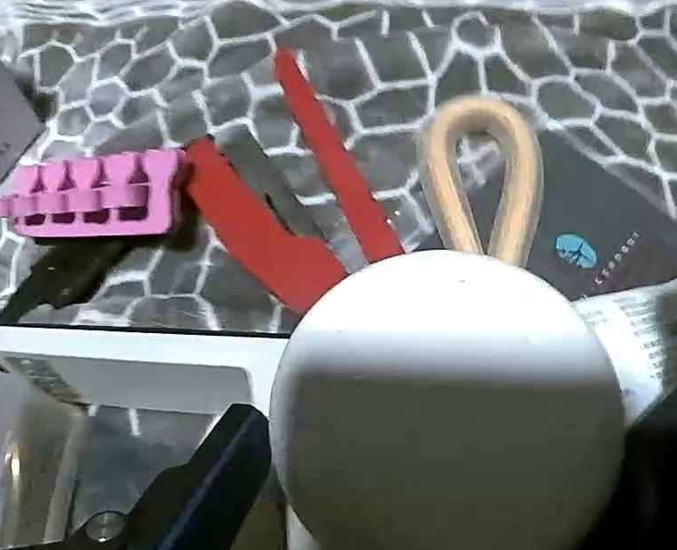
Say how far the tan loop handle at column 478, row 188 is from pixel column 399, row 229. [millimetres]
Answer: 32 millimetres
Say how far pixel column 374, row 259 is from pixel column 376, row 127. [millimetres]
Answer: 81 millimetres
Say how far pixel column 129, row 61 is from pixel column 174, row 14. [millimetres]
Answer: 36 millimetres
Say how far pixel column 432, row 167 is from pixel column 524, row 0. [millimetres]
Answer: 125 millimetres
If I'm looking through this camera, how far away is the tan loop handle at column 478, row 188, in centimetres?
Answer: 19.3 centimetres
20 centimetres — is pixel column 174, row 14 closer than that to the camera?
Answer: No
